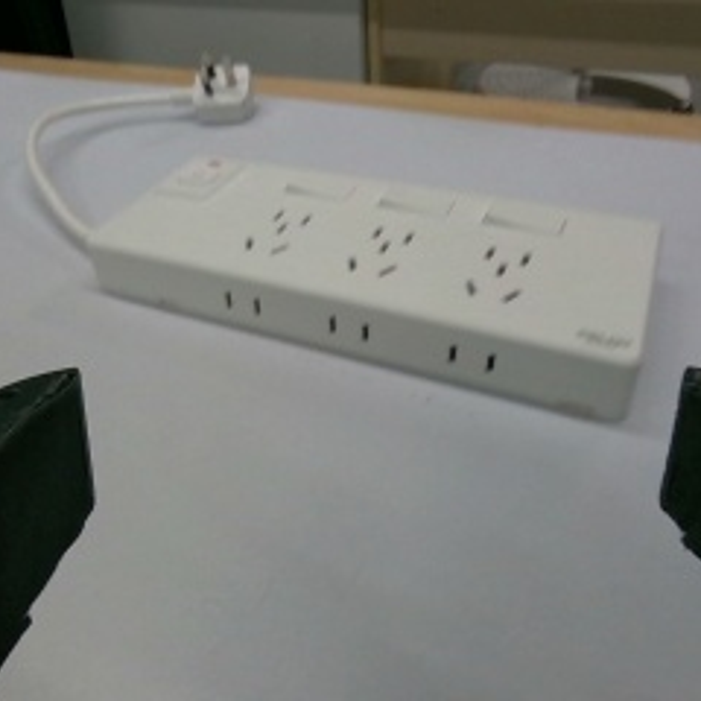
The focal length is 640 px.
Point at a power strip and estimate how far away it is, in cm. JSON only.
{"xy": [477, 290], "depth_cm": 21.2}
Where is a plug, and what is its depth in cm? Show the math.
Pixel: (223, 103)
Opposite edges: (223, 59), (223, 121)
Size in pixels = 121 - 59 = 62 px
Physical size ≈ 3.8 cm
Distance = focal length · physical size / size in pixels = 640 · 3.8 / 62 = 39.2 cm
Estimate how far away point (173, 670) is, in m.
0.149
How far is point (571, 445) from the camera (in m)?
0.192
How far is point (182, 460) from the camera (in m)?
0.198
